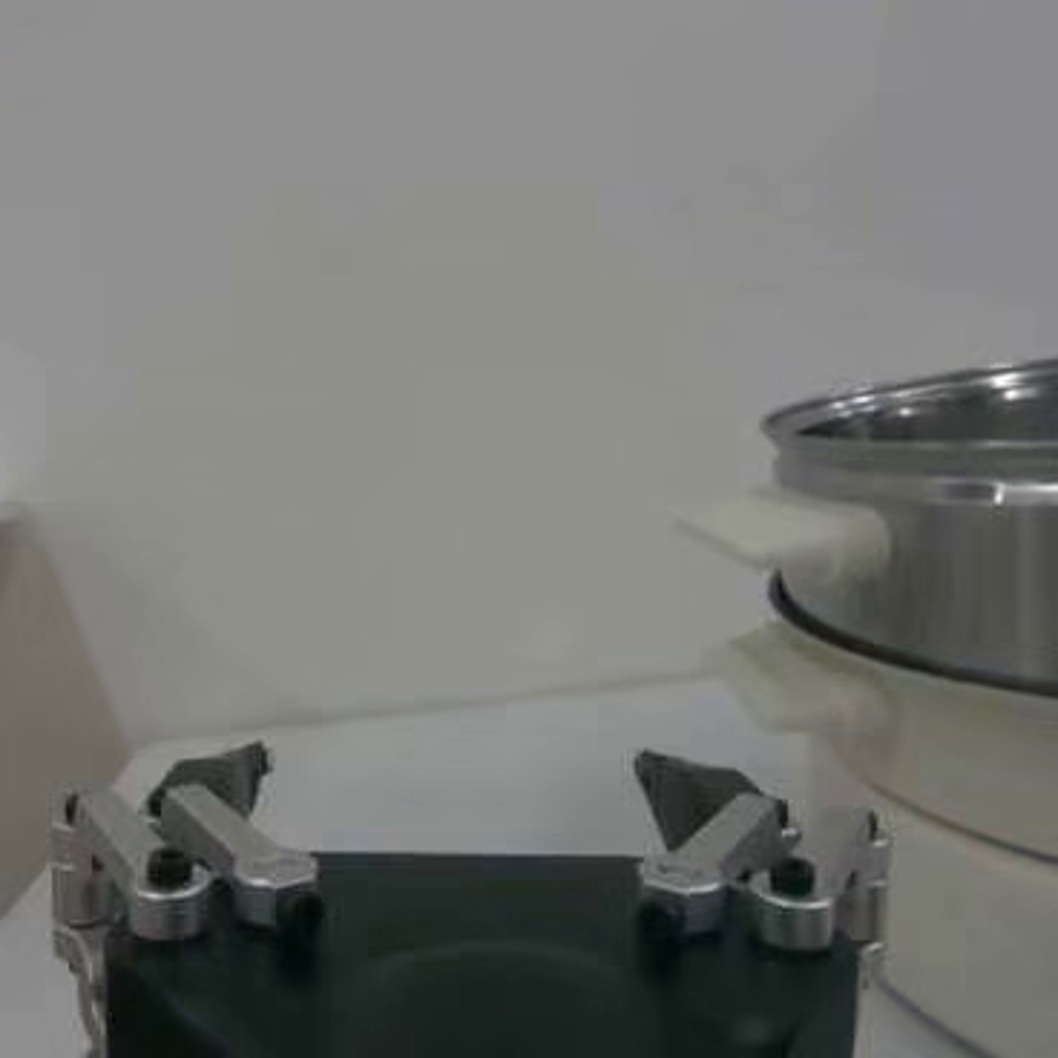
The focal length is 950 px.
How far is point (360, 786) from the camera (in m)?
0.625
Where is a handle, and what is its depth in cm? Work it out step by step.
Position in the image: (780, 530)
Edges: (701, 513), (886, 554)
Size in the image = √((886 − 701)² + (554 − 513)²) = 189 px
Real size ≈ 7.1 cm
Depth = focal length × real size ÷ size in the image = 950 × 7.1 ÷ 189 = 35.7 cm
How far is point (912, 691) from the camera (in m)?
0.315
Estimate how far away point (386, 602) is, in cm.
71.9
